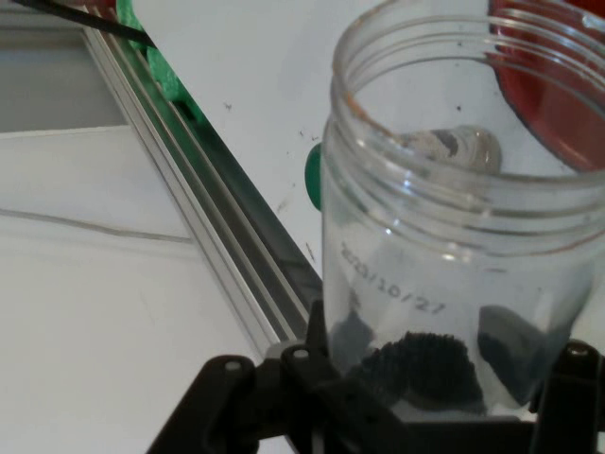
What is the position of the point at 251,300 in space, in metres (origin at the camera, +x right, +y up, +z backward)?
(-0.054, -0.077, -0.609)

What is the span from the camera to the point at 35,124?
83.2cm

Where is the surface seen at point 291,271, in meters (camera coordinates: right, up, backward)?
(-0.013, -0.051, -0.658)

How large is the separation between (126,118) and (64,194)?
183 millimetres

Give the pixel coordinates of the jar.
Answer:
(462,236)

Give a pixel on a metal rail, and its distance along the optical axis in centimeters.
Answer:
(218,236), 65.9 centimeters

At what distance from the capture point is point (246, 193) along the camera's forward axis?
2.508ft

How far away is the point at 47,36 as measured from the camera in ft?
3.315

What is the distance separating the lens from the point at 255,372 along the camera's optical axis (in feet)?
0.446

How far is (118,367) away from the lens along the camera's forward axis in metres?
0.584

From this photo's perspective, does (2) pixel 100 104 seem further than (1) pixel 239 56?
Yes

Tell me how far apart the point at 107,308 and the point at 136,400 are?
0.119 metres

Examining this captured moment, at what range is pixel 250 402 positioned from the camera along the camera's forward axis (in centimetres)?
13.0

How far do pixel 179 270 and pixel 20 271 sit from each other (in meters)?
0.173

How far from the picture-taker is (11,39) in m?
0.975

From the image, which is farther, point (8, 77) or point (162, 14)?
point (8, 77)

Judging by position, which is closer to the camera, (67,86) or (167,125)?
(167,125)

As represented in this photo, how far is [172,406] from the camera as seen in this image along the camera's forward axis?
0.568 m

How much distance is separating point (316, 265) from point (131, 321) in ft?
0.855
